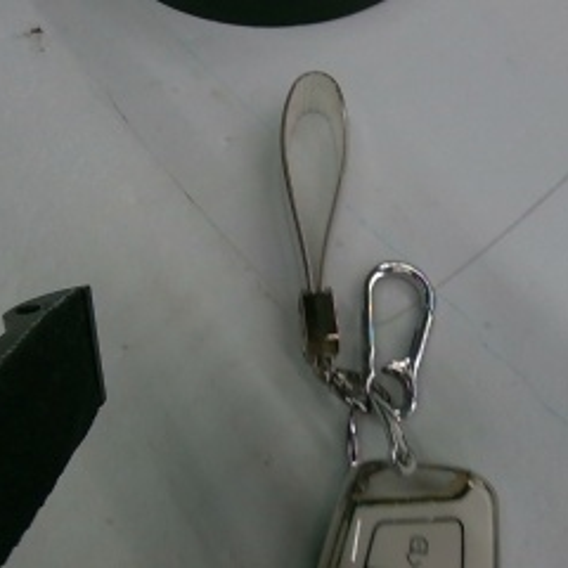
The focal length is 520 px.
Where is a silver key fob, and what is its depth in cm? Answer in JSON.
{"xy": [415, 521], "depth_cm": 11.3}
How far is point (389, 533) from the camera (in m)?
0.113
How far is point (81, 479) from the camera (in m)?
0.130
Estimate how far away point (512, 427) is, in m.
0.138
